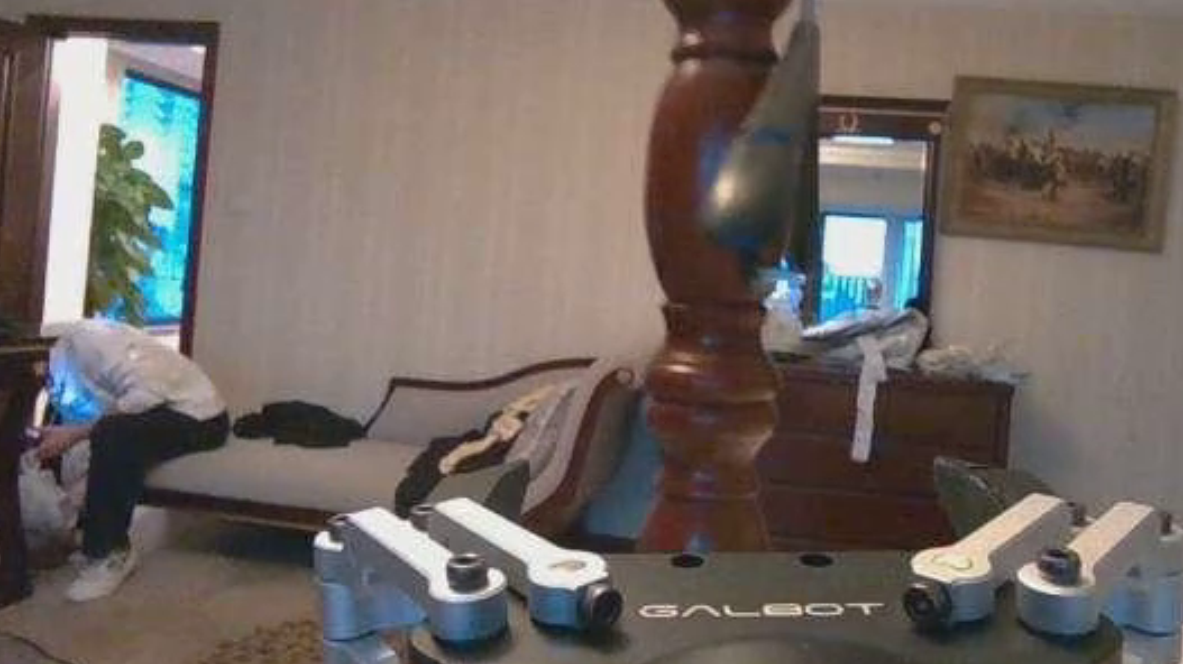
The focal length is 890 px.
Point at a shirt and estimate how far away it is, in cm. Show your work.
Pixel: (106, 364)
Edge pixels: (136, 330), (136, 411)
Span in pixels = 411 - 330 = 81 px
Actual span ≈ 28.4 cm
Distance = focal length · actual span / span in pixels = 890 · 28.4 / 81 = 312.0 cm
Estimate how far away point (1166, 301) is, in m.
3.324
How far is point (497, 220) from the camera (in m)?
3.680
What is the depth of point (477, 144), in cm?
369.9
